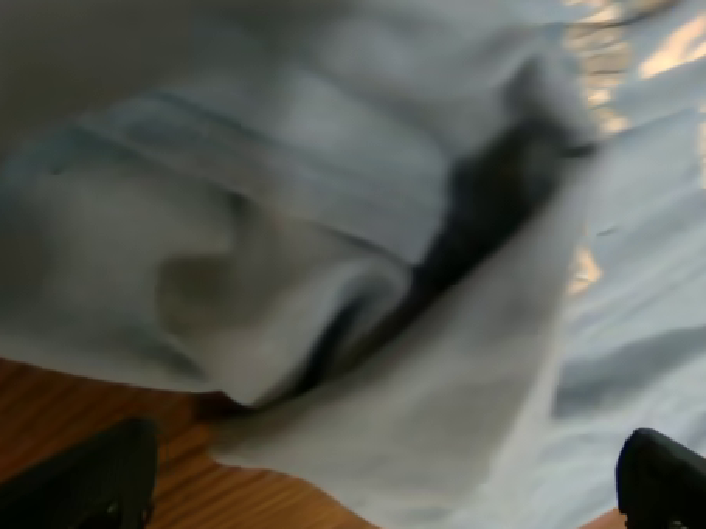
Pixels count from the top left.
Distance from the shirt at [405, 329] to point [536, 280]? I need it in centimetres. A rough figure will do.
5 centimeters
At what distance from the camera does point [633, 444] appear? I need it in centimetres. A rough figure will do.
9 centimeters
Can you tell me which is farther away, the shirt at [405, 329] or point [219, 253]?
the shirt at [405, 329]
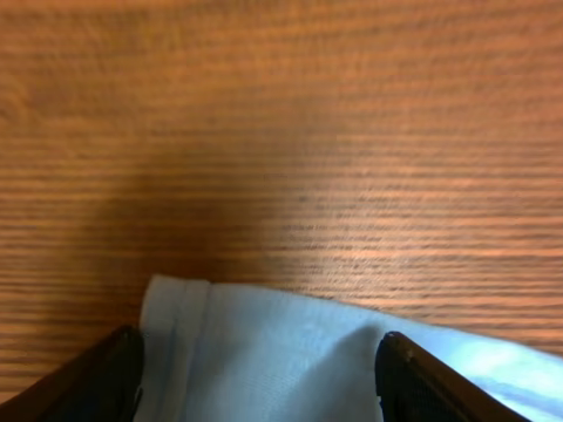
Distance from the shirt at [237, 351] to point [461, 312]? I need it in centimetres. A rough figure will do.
6 centimeters
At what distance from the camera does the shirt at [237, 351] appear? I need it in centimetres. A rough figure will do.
10 centimeters
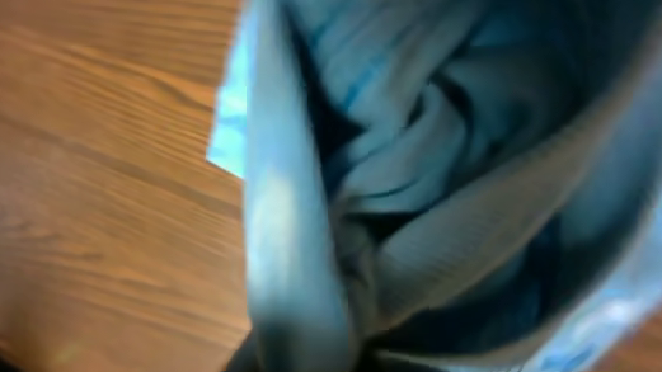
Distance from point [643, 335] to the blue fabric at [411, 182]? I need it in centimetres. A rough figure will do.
16 centimeters
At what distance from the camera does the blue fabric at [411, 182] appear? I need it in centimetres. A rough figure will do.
19 centimeters
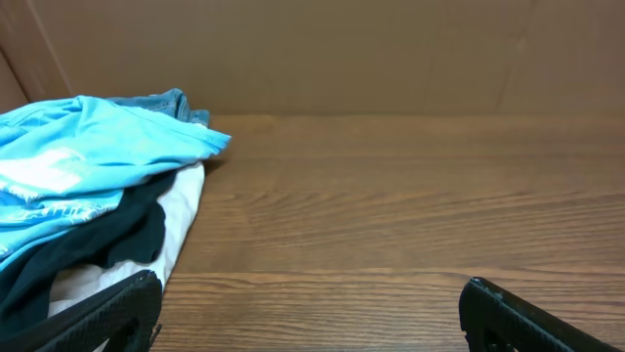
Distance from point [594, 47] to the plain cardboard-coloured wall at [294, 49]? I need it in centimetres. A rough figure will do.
52 centimeters
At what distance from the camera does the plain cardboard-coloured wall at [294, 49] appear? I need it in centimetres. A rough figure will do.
54 centimeters
